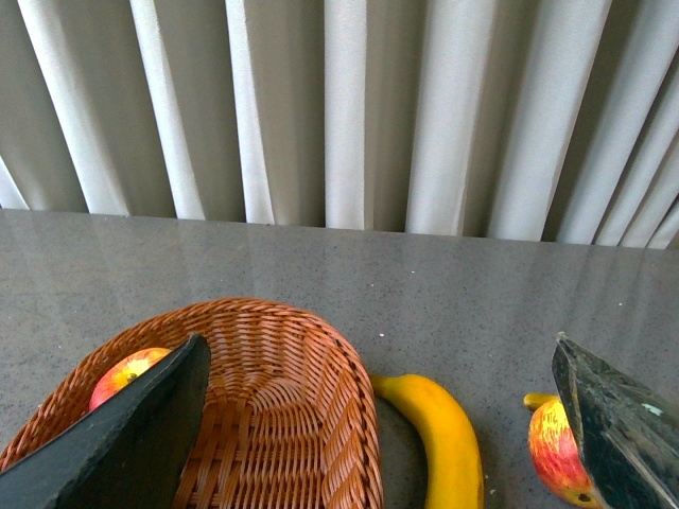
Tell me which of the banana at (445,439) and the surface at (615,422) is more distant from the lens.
The banana at (445,439).
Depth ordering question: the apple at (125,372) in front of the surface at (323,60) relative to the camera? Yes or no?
Yes.
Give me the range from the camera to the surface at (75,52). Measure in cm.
56.3 cm.
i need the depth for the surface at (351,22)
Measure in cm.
51.4 cm.
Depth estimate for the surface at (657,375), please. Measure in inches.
16.8 in.
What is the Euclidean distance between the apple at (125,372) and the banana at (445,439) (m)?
0.243 m.
